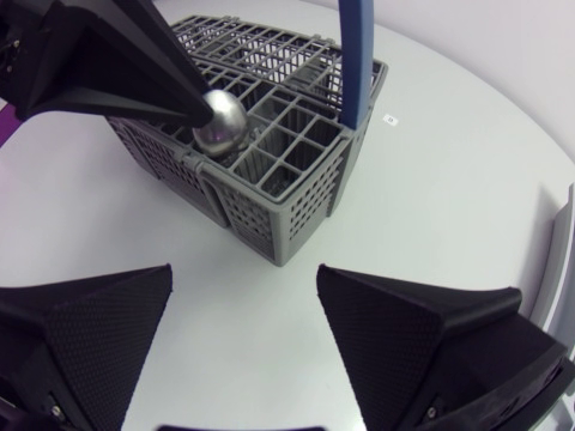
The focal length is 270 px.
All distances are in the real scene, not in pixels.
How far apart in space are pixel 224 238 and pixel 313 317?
106 millimetres

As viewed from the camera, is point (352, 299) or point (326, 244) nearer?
point (352, 299)

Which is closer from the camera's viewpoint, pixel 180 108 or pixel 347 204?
pixel 180 108

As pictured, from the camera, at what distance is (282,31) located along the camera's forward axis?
0.192m

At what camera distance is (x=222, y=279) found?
0.228 metres

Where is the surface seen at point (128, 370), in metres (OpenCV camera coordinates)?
(-0.047, 0.049, 0.064)

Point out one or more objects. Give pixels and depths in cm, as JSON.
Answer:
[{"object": "blue handle", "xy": [356, 66], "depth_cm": 11.1}, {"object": "spoon", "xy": [219, 122], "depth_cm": 12.2}]

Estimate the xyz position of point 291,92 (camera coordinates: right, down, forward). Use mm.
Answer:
(4, -75, 156)

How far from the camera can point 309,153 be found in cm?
14.4

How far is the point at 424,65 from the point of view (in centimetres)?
36.9

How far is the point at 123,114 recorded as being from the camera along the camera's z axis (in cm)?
8.5

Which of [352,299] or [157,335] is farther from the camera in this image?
[157,335]

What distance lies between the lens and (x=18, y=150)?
12.25 inches

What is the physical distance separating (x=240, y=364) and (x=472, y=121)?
1.373ft

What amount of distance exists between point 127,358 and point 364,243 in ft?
0.703

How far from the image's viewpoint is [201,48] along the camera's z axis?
183 mm

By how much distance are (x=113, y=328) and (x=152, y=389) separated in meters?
0.188

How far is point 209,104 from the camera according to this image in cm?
11.3
